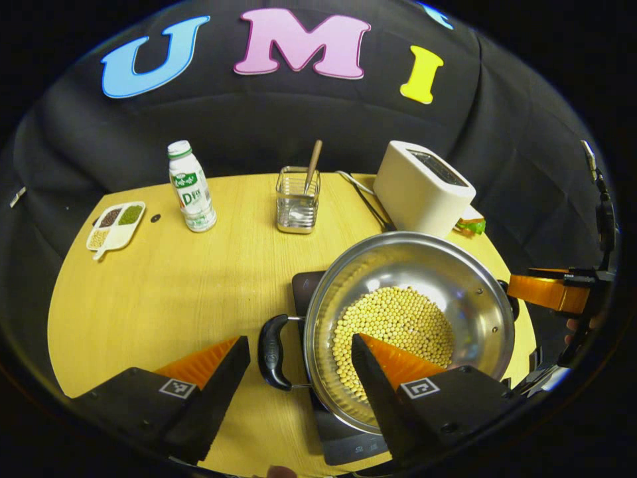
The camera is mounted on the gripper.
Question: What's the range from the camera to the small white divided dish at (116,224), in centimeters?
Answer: Approximately 33.1 cm.

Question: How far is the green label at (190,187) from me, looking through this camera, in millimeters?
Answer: Approximately 301 mm.

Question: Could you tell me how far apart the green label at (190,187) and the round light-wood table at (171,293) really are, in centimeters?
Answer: Approximately 20.6 cm.

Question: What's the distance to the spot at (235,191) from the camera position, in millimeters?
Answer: Approximately 491 mm.

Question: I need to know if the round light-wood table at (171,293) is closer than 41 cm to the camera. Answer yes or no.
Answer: Yes.

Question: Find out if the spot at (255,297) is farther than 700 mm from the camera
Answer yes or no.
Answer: No.

